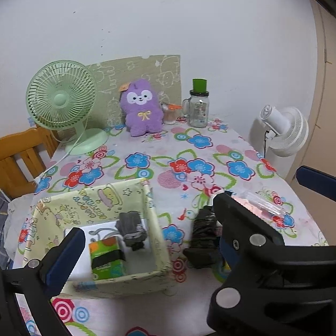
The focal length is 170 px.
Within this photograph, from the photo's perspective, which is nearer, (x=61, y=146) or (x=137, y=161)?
(x=137, y=161)

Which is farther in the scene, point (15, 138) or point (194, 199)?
point (15, 138)

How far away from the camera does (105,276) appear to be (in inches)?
7.33

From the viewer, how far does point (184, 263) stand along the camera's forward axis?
0.238 metres

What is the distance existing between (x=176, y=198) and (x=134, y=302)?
0.224 metres

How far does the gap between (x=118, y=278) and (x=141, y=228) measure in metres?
0.105

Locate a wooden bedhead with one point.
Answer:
(3, 164)

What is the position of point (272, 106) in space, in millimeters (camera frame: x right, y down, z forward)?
(650, -390, 811)

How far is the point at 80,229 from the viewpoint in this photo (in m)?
0.098

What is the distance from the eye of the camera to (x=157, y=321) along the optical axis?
0.522ft

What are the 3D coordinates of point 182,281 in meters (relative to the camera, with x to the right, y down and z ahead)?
(0.028, 0.176, 0.212)

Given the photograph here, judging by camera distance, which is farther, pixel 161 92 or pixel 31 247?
pixel 161 92

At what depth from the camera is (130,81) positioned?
1.917 feet

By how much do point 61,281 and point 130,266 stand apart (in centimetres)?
18.3

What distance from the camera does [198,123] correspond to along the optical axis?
614 mm

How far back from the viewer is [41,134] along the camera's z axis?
1.757ft

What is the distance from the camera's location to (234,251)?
0.223ft

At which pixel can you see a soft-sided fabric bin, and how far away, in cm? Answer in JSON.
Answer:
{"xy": [107, 193], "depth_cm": 24.8}

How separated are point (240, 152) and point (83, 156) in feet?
1.682
